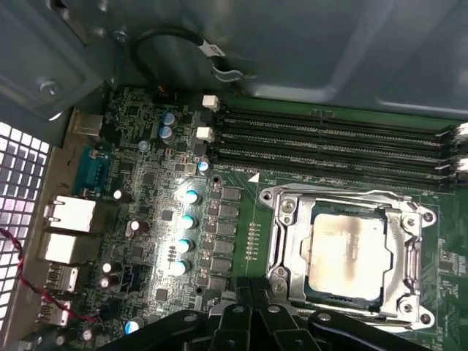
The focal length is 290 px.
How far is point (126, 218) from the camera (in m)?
0.18
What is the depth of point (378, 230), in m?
0.16
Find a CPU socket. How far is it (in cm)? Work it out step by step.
Location: (345, 248)
Edges: (269, 251), (419, 264)
Size in the image = √((419 - 269)² + (264 - 251)²) = 151 px
True size ≈ 8.4 cm
Distance = focal length · true size / size in the image = 290 · 8.4 / 151 = 16.1 cm
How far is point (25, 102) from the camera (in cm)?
12.5
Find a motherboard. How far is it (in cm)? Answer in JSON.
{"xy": [189, 230], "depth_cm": 17.7}
